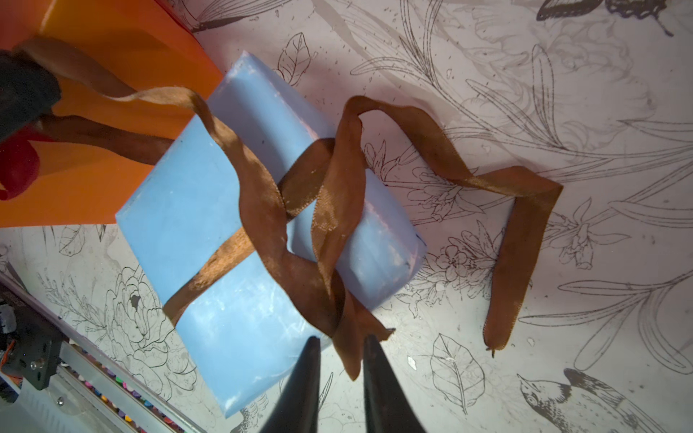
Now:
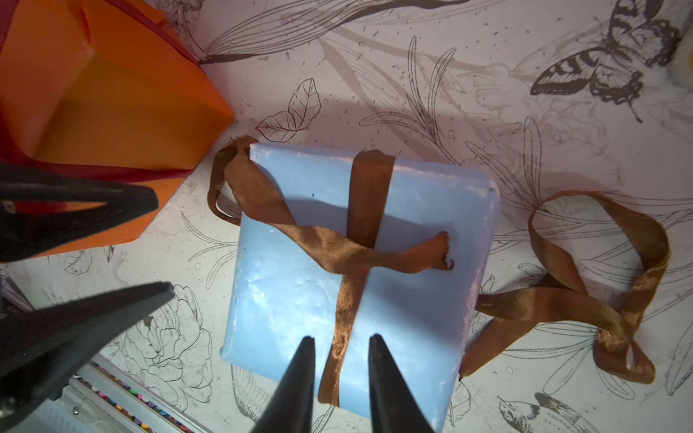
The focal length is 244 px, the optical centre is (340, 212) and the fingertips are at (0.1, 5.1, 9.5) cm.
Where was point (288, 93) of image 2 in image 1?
[277, 51]
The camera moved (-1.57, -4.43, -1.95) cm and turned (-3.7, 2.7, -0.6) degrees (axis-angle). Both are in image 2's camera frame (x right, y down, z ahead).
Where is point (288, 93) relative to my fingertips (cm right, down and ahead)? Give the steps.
Same point in image 1: (277, 51)
Lens distortion: small
With the camera's turn undone = (277, 51) rotated by (3.7, -2.7, 0.6) degrees = (263, 24)
Disparity in y = 24 - 93 = -69 px
Pixels from centre = 24 - 212 = -188 px
Depth = (focal length * move down - pixels from centre * move ahead) / disparity = (244 * (-4.43) - (-188) * (-1.95)) / (-69) = (-1080.92 - 366.6) / (-69) = -1447.52 / (-69) = 21.0 cm
Right of the camera ~ -4.5 cm
Down from the camera ~ -9.5 cm
From the fingertips = (right, down, depth) - fingertips = (-4.5, -9.5, 21.0) - (0.1, 5.1, 9.5) = (-4.6, -14.6, 11.5) cm
Between the fingers? no
